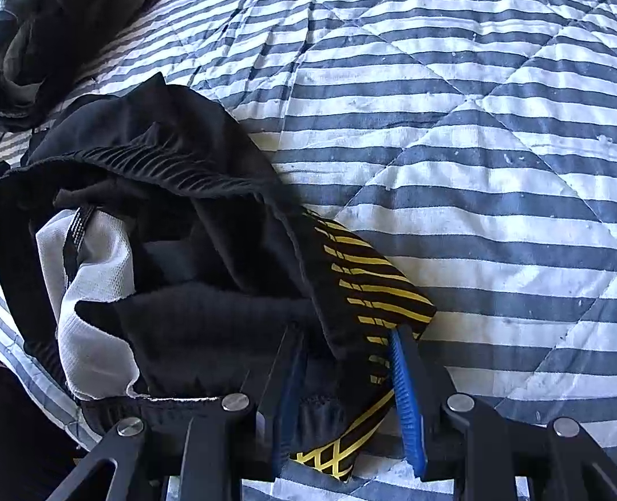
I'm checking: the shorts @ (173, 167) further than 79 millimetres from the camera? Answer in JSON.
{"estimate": true}
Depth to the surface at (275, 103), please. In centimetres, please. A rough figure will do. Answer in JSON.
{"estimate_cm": 19}
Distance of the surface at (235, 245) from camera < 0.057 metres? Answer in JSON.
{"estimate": false}
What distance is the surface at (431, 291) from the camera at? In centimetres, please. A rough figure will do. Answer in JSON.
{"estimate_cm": 13}
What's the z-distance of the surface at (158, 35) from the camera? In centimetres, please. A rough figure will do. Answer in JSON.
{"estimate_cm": 29}
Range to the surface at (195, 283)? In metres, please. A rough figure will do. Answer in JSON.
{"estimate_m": 0.14}
